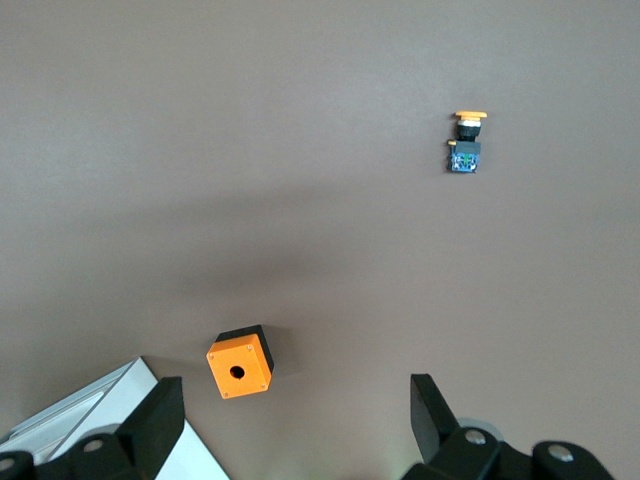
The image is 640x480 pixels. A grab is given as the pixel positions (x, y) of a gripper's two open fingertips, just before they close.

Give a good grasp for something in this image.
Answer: [[440, 141], [483, 143]]

